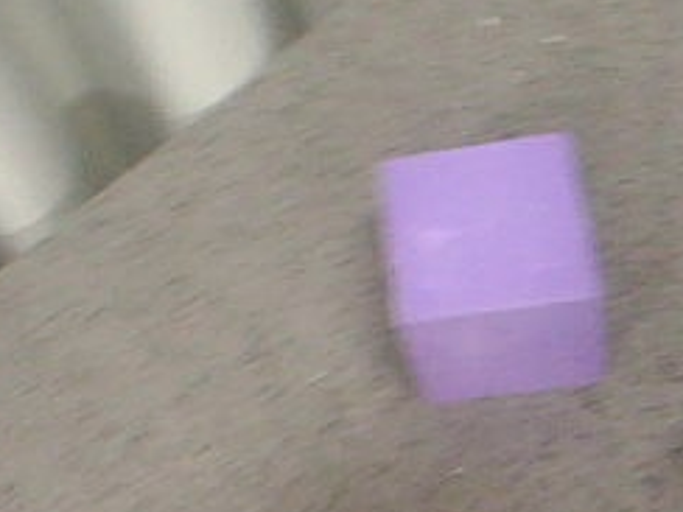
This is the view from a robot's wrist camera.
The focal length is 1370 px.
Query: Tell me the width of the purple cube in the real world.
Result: Approx. 61 mm.
